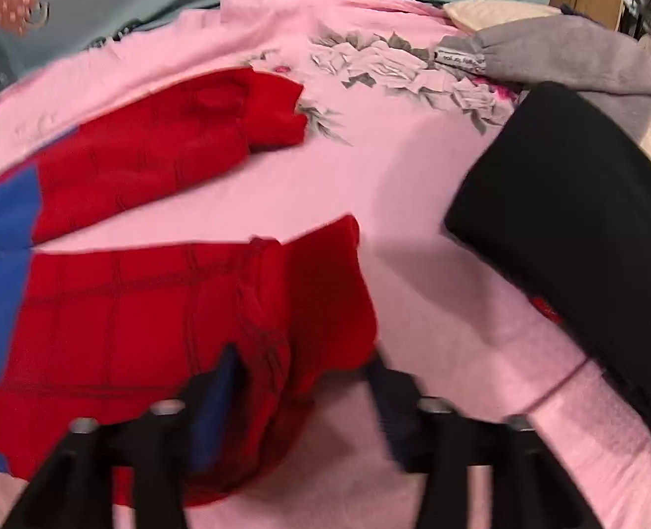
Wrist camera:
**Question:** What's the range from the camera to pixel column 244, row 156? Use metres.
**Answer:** Roughly 0.185 m

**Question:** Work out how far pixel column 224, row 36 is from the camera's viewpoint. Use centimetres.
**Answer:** Roughly 25.7 cm

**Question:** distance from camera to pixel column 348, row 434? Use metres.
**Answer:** Roughly 0.109 m

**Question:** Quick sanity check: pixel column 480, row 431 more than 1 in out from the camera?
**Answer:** Yes

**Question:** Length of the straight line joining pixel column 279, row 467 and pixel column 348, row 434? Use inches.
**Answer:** Roughly 1.2 in

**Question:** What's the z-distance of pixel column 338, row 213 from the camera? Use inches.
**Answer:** Roughly 6.7 in

